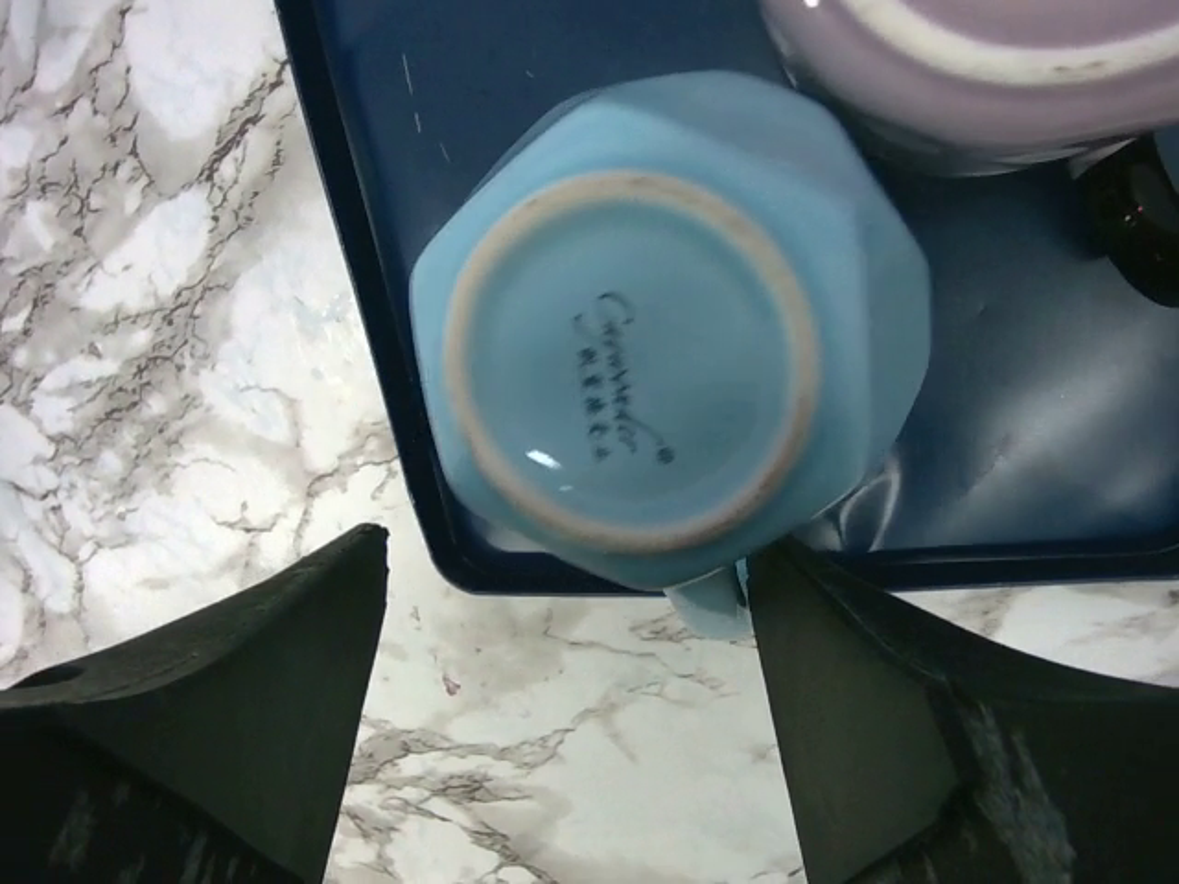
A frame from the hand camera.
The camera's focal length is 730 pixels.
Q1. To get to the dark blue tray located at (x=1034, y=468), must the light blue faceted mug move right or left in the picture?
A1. right

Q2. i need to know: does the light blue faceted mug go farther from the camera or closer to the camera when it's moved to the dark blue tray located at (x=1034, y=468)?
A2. farther

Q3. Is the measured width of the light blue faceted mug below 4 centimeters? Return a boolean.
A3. false

